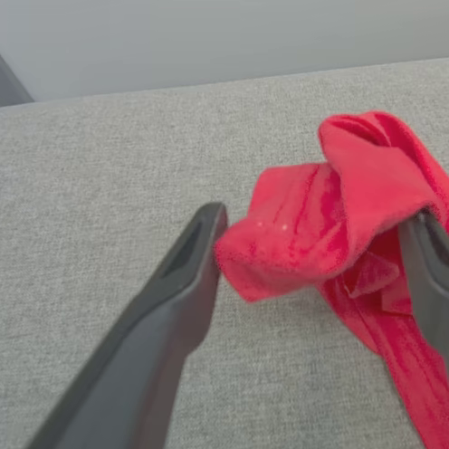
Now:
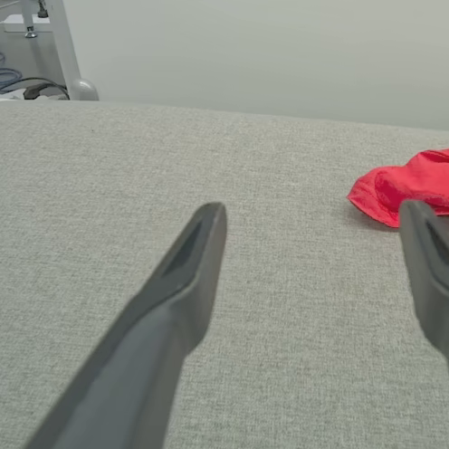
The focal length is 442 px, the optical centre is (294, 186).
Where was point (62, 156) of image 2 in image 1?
out of view
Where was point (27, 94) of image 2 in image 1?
out of view
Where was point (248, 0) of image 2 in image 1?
out of view
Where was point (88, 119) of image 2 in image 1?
out of view
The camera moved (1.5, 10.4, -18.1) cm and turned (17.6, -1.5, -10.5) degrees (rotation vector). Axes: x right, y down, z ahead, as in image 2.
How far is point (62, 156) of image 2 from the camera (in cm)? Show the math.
In image 1: out of view, so can't triangulate
Depth: about 36.3 cm
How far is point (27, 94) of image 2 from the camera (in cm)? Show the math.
In image 1: out of view, so can't triangulate
Depth: about 106.9 cm
